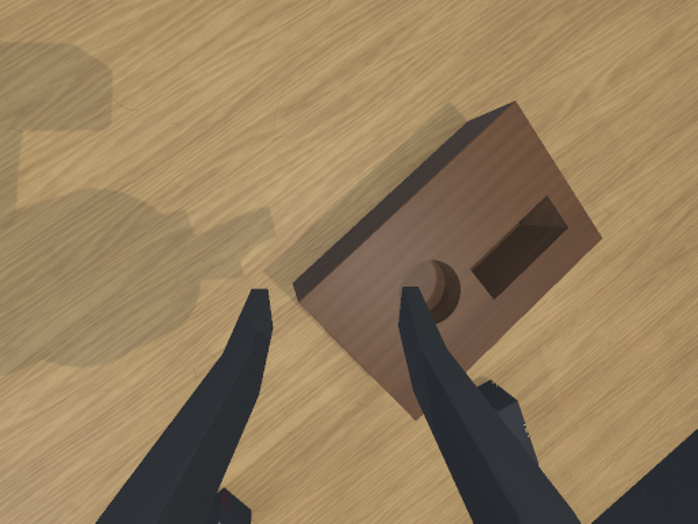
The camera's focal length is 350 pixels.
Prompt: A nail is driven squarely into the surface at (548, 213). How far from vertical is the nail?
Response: ~90°

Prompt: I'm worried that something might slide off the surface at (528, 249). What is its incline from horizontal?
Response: ~90°

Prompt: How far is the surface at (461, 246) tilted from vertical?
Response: ~90°

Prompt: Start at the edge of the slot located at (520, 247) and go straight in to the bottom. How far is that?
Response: ~44 mm

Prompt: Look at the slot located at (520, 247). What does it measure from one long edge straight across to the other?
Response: ~27 mm

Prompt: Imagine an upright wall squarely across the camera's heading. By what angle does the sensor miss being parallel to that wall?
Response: ~75°

